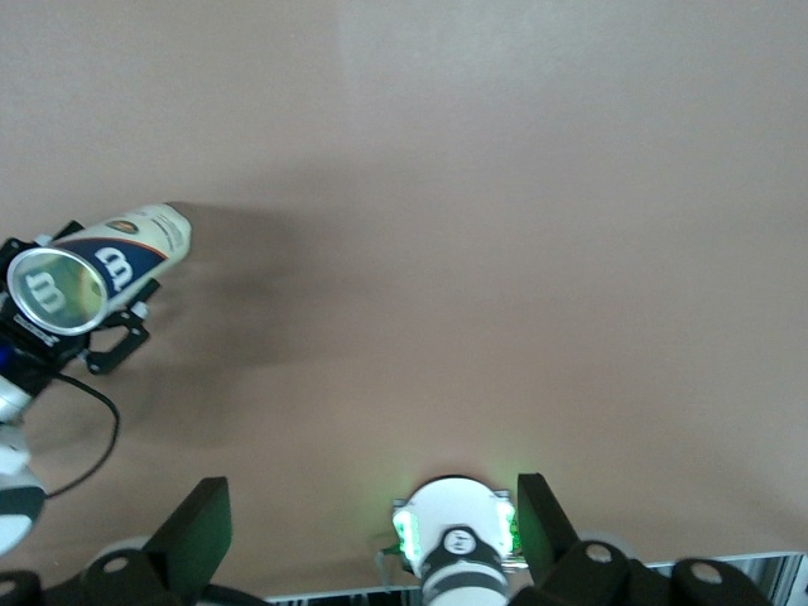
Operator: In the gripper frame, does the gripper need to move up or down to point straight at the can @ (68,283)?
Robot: Move up.
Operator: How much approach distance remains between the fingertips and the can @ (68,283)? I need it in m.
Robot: Something like 0.283 m.
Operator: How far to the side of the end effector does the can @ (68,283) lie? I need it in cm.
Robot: My estimate is 29.2 cm left.
